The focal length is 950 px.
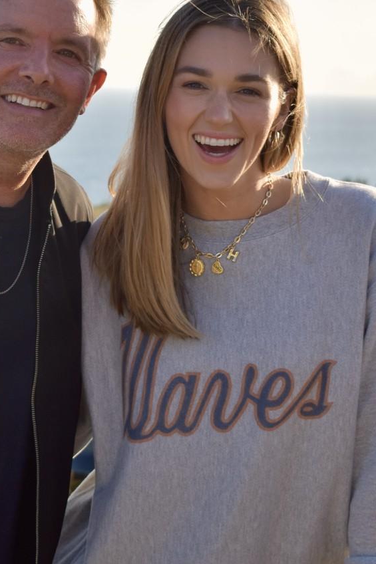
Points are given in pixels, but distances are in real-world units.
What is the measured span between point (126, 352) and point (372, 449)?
0.68 m

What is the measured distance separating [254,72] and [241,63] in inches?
1.7

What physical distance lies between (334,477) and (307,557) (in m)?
0.22

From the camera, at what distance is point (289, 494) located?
243 centimetres

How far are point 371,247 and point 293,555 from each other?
800mm

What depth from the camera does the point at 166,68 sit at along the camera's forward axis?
2538 mm

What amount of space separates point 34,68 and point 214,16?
512mm

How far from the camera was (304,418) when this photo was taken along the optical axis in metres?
2.38

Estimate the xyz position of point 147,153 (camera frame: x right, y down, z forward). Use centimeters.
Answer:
(-11, -36, 263)

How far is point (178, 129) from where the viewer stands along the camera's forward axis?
2542mm

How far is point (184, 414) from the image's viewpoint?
243 cm

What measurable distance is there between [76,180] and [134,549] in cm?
127

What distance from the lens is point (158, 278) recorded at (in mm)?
2492

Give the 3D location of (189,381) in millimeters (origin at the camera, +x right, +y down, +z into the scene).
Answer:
(3, 252, 2435)

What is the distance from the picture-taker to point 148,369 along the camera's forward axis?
8.21 ft

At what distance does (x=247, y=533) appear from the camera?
2.41 m

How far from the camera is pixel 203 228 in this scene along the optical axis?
8.58ft

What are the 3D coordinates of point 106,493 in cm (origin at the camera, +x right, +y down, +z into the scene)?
(-22, 56, 254)
